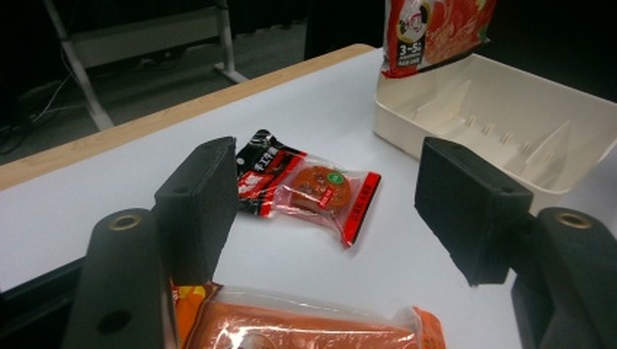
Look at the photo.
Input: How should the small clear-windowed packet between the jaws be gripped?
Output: Close the jaws gently on its sides so the contents don't get crushed.
Input: Is pixel column 370, row 178 further back in the scene than the tray located at column 510, row 109? Write 1 for yes and 0 for no.
Output: 0
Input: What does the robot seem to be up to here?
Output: Picking up packaged food
Input: Which is at a greater distance from the camera, pixel column 406, row 175 or pixel column 194, row 240?
Output: pixel column 406, row 175
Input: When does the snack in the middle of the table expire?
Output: Can't tell from the photo
Input: I need the actual distance from pixel column 559, row 178 to the tray located at column 510, row 109, not the on-screen one.
Output: ~10.0 centimetres
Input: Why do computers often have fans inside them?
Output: Fans move hot air away from the parts so they don't overheat.
